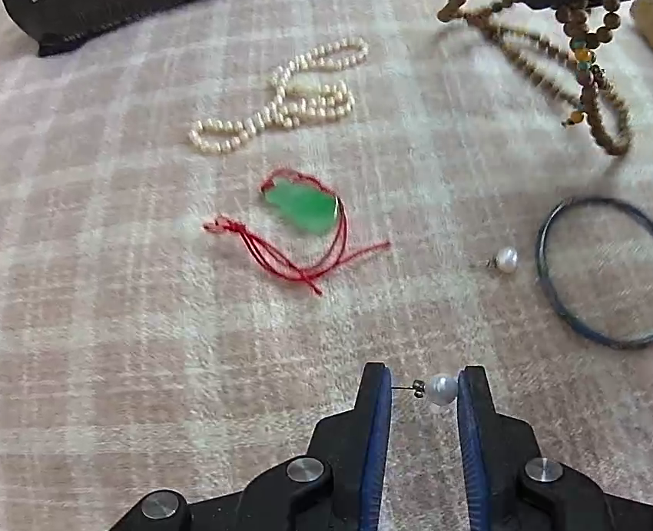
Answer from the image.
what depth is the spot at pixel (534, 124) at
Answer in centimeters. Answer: 20.4 cm
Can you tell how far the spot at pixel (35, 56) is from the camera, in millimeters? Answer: 256 mm
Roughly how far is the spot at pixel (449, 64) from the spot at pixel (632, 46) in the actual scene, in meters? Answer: 0.142 m
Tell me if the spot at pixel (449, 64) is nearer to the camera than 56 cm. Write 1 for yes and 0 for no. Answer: 1
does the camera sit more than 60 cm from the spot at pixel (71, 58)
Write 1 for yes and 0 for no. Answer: 0
